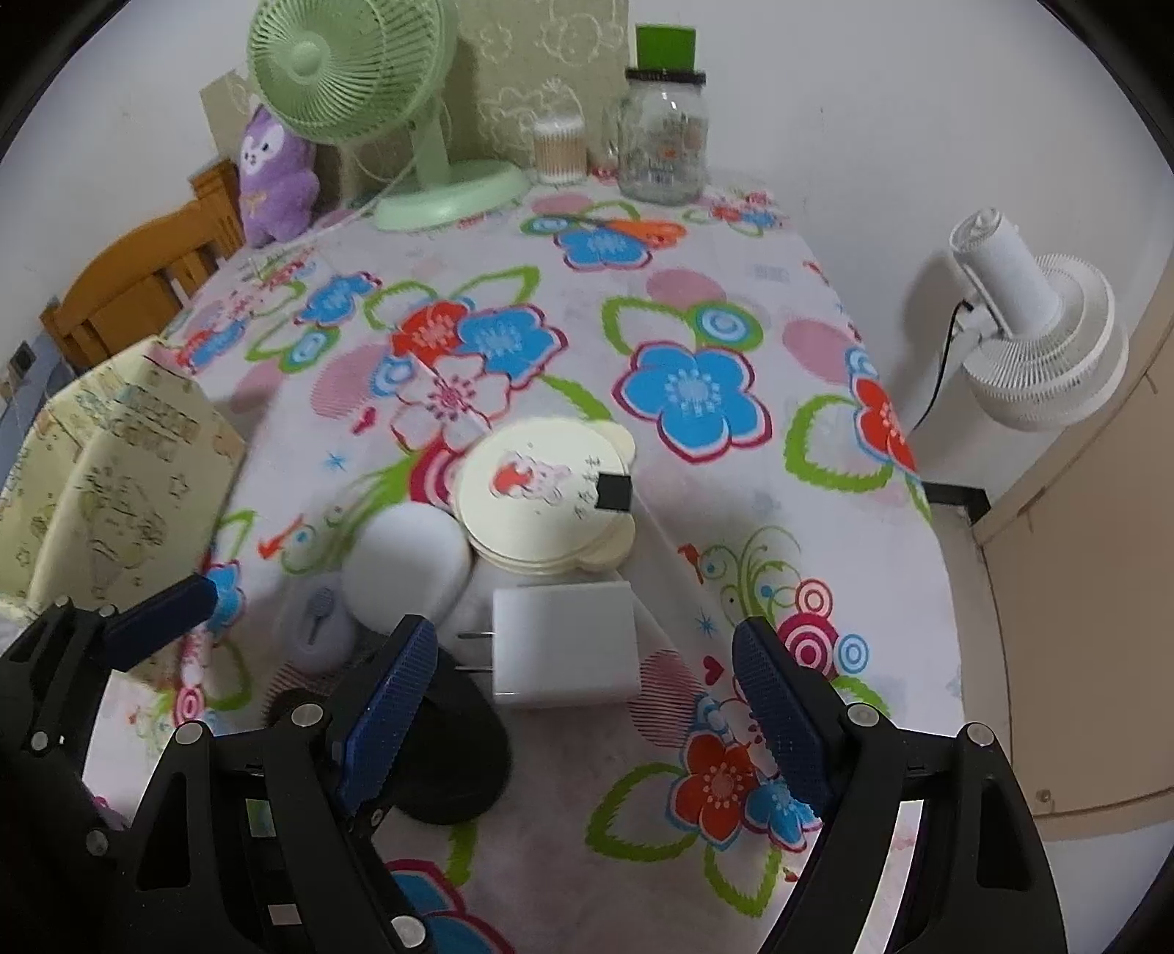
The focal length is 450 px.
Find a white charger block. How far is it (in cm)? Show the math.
Position in the image: (564, 643)
Endpoints: (493, 650), (635, 640)
Apparent size = sqrt((635 - 493)**2 + (650 - 640)**2) = 142 px
True size ~ 4.4 cm
Depth = focal length * true size / apparent size = 450 * 4.4 / 142 = 13.9 cm
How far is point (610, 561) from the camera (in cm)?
16.6
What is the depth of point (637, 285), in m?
0.27
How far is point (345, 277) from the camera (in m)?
0.31
